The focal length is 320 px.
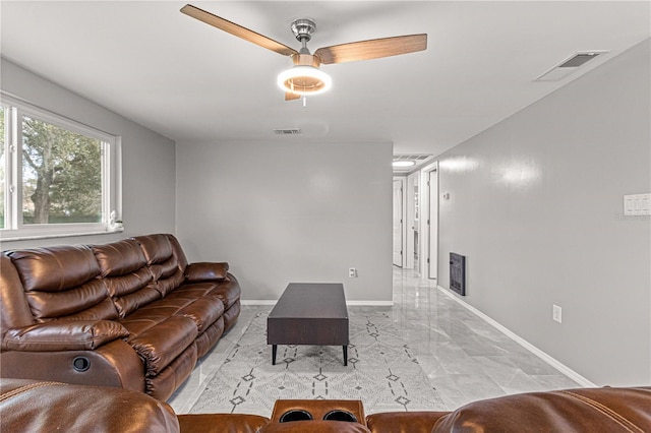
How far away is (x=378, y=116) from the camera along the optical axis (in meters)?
3.59

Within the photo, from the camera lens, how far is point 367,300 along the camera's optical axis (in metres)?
4.81

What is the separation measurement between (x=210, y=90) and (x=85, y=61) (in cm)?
89

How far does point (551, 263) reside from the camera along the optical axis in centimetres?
291

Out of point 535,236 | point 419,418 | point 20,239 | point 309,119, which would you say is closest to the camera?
point 419,418

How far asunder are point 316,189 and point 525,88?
9.47ft

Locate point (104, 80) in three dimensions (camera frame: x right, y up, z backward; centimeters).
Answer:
(-184, 113, -265)

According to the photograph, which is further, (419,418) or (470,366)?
(470,366)

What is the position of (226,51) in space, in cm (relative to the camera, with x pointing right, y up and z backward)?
(-67, 112, -216)

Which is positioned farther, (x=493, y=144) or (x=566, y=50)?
(x=493, y=144)

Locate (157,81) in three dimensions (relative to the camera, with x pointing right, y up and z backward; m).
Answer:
(-1.41, 1.13, -2.67)

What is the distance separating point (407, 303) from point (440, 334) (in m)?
1.32

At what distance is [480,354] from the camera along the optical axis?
10.0 feet

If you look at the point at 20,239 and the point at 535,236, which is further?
the point at 535,236

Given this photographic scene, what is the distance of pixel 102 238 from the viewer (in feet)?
10.9

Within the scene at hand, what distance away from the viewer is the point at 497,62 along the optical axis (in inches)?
91.0

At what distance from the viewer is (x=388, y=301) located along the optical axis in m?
4.77

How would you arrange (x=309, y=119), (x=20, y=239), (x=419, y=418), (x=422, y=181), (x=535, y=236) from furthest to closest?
(x=422, y=181) → (x=309, y=119) → (x=535, y=236) → (x=20, y=239) → (x=419, y=418)

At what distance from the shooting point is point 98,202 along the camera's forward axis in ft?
11.1

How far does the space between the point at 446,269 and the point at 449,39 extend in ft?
13.5

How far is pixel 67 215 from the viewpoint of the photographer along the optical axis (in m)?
2.97

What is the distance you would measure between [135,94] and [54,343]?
2.19m

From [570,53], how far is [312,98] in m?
1.99
